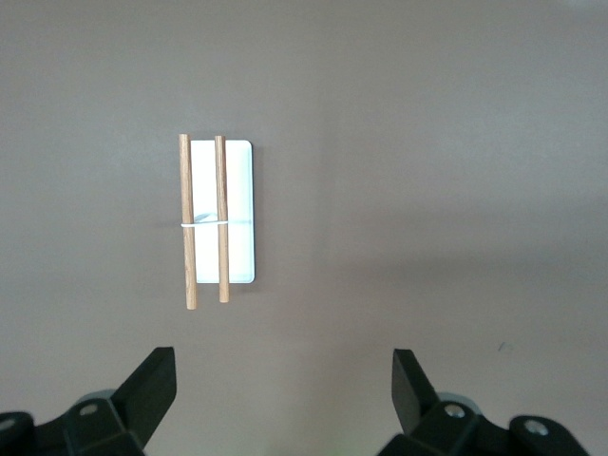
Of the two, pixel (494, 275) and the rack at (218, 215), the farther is pixel (494, 275).
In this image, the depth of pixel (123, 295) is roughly 650 millimeters.
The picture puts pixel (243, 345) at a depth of 665 millimeters.
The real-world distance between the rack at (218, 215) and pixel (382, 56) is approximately 367 millimeters.
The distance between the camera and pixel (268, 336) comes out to 663 millimeters.
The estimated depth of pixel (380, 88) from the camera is 603 millimeters.
